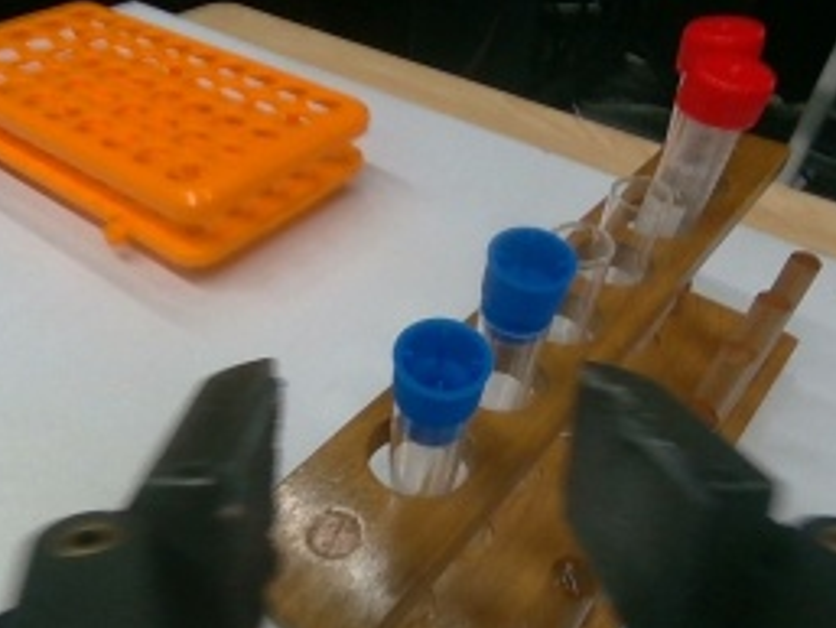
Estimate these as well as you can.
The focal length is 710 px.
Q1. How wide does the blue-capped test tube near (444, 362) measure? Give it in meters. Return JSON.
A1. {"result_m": 0.013}

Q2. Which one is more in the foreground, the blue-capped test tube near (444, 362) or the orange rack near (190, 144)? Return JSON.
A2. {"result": "blue-capped test tube"}

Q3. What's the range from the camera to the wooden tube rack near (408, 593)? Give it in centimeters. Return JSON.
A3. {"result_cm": 12.6}

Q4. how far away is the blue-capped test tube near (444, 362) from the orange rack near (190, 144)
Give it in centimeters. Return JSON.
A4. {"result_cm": 24.8}

